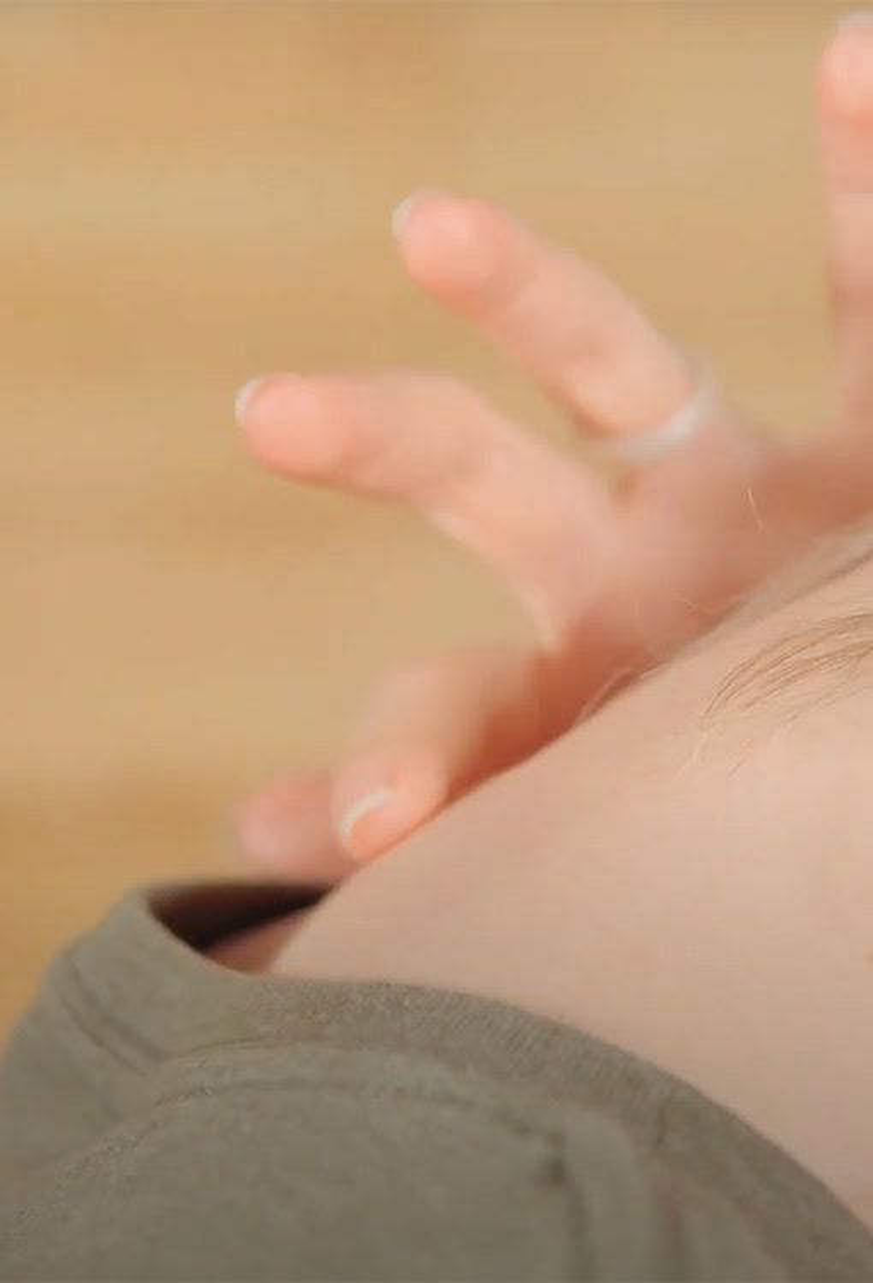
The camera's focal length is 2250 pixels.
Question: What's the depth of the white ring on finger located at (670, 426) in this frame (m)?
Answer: 0.346

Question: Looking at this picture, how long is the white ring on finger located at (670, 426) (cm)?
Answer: 1.9

